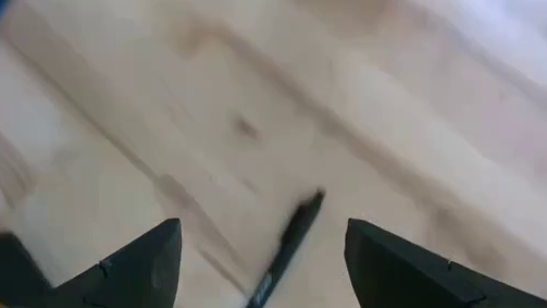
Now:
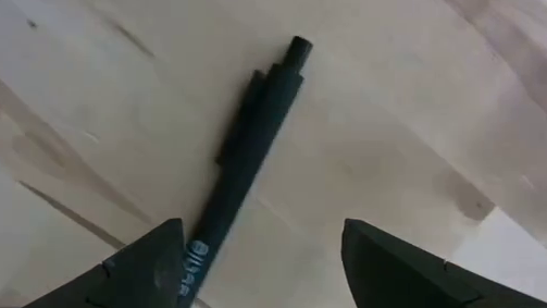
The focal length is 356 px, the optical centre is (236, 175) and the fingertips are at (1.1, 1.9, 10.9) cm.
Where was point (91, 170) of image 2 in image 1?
[226, 238]
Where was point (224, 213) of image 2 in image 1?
[283, 262]
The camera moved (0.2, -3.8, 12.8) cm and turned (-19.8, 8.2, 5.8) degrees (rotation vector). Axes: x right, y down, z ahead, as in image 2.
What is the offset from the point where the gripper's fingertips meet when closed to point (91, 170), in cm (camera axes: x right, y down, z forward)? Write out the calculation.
In image 1: (226, 238)
Lens distortion: small
Without the rotation = (226, 238) rotated by (19.8, -8.2, -5.8) degrees = (174, 117)
Shift in x = 174 − 91 = 83 px
Pixels from centre = 174 − 236 = -62 px
Depth = (focal length × move right − pixels from centre × move ahead) ÷ shift = (356 × 0.2 − (-62) × 12.8) ÷ 83 = (71.2 − (-793.6)) ÷ 83 = 864.8 ÷ 83 = 10.4 cm
Right of the camera = (x − centre x) × depth ÷ focal length = (91 − 236) × 10.4 ÷ 356 = -4.2 cm
Down from the camera = (y − centre y) × depth ÷ focal length = (170 − 175) × 10.4 ÷ 356 = -0.1 cm
From the fingertips = (right, down, depth) − fingertips = (-4.2, -0.1, 10.4) − (1.1, 1.9, 10.9) = (-5.3, -2.0, -0.5) cm
Between the fingers? no
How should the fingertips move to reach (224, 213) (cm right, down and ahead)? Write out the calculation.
In image 1: (283, 262)
Lens distortion: small
Without the rotation = (283, 262) rotated by (19.8, -8.2, -5.8) degrees = (233, 134)
Shift in y = 134 − 213 = -79 px
Pixels from centre = 134 − 175 = -41 px
Depth = (focal length × move down − pixels from centre × move ahead) ÷ shift = (356 × (-3.8) − (-41) × 12.8) ÷ (-79) = (-1352.8 − (-524.8)) ÷ (-79) = -828 ÷ (-79) = 10.5 cm
Right of the camera = (x − centre x) × depth ÷ focal length = (224 − 236) × 10.5 ÷ 356 = -0.4 cm
Down from the camera = (y − centre y) × depth ÷ focal length = (213 − 175) × 10.5 ÷ 356 = 1.1 cm
From the fingertips = (right, down, depth) − fingertips = (-0.4, 1.1, 10.5) − (1.1, 1.9, 10.9) = (-1.5, -0.8, -0.4) cm
Between the fingers? yes
